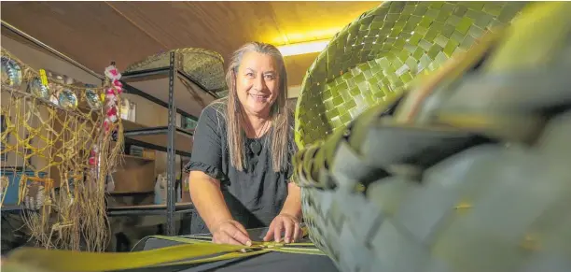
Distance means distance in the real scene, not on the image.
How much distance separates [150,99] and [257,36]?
0.75 m

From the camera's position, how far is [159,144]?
7.77 ft

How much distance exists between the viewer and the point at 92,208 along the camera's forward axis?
1.60 meters

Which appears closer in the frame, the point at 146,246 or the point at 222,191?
the point at 146,246

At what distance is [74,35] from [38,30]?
18 centimetres

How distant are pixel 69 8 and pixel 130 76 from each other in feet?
1.62

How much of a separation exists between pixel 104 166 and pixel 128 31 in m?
0.92

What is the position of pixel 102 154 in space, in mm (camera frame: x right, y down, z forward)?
(-810, 82, 1640)

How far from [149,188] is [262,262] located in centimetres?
283

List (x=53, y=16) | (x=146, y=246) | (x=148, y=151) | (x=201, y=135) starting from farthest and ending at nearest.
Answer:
1. (x=148, y=151)
2. (x=53, y=16)
3. (x=201, y=135)
4. (x=146, y=246)

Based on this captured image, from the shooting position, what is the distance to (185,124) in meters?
2.37

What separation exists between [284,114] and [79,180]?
1.10 meters

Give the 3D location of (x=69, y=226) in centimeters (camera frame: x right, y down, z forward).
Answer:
(-86, 36, 149)

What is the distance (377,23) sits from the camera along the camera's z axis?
1.22ft

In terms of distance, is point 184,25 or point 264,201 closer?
point 264,201

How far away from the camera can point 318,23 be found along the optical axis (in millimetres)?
2145

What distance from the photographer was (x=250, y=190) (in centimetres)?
89

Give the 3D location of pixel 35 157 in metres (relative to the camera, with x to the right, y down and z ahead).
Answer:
(-1.52, 0.13, 2.26)

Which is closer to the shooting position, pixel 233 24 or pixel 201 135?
pixel 201 135

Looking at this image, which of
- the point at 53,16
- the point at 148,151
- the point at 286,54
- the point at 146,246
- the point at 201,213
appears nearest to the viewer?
the point at 146,246

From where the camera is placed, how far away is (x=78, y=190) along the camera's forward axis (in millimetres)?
1556

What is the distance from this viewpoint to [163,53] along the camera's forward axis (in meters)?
1.72

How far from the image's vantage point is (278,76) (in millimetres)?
895
